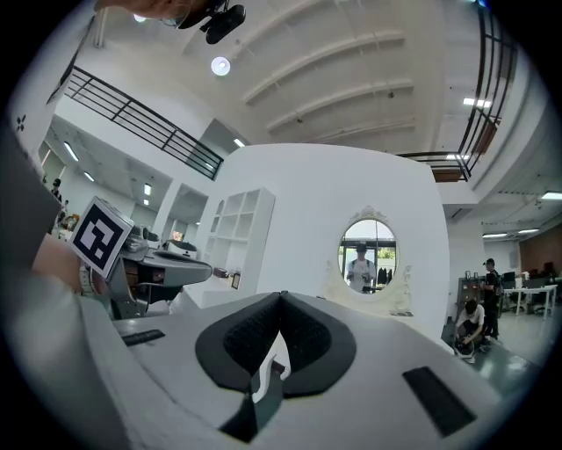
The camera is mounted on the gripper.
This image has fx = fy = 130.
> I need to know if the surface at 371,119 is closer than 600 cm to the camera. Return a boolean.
True
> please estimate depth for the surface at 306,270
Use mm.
Approx. 1112 mm
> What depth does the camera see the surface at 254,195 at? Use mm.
Approx. 1542 mm
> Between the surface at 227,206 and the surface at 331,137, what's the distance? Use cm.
Approx. 490.9 cm
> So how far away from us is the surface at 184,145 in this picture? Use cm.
Approx. 279.7 cm
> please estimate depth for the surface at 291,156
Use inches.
Approx. 70.3 in
